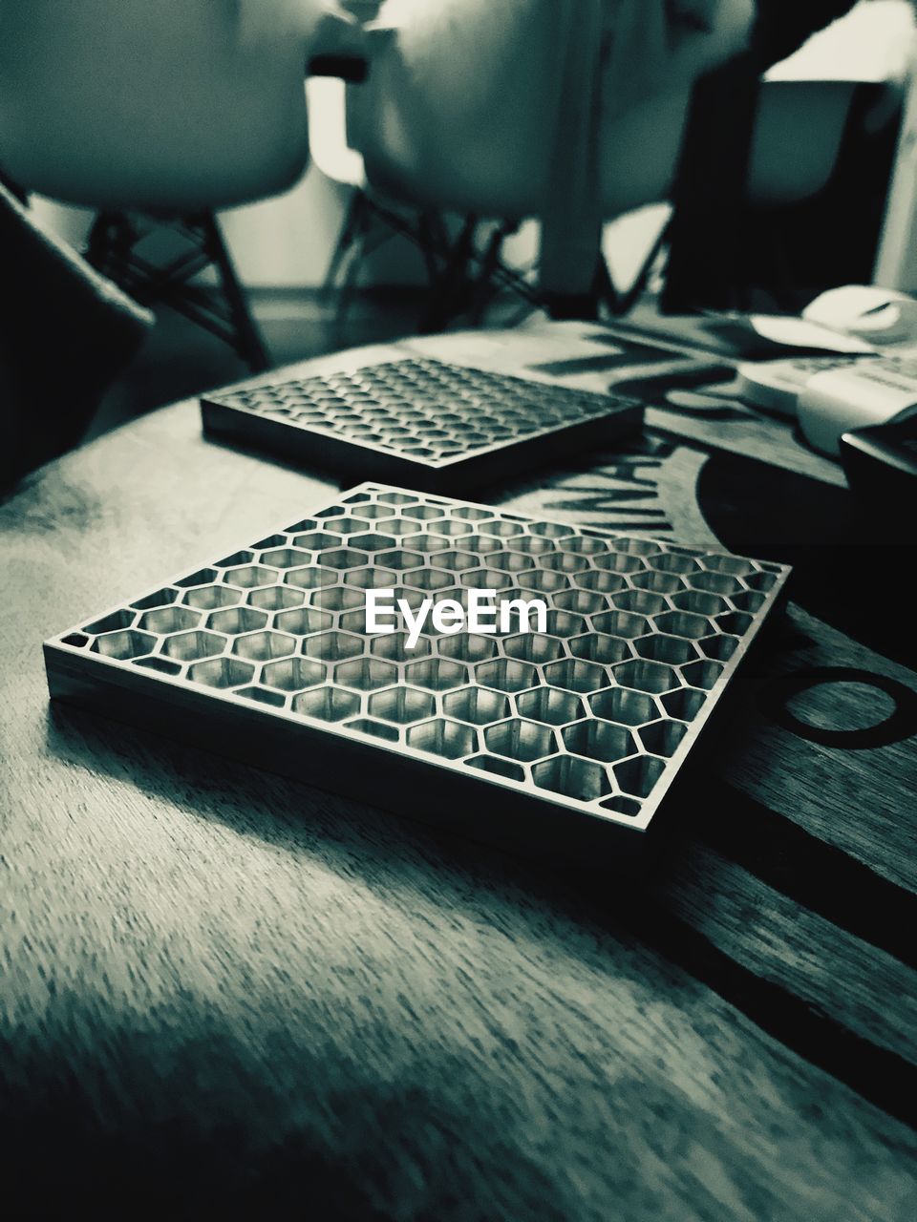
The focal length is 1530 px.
- distance camera to the metal honeycomb core at (449, 685): 9 inches
- camera-to-hexagonal cell at (572, 777) distance: 8 inches
- the surface at (586, 1025) camera range: 7 inches
- the surface at (811, 955) depth: 8 inches
- real distance the hexagonal cell at (572, 777) to the metal honeycomb core at (449, 685): 1 inch
- depth at the surface at (661, 595): 10 inches
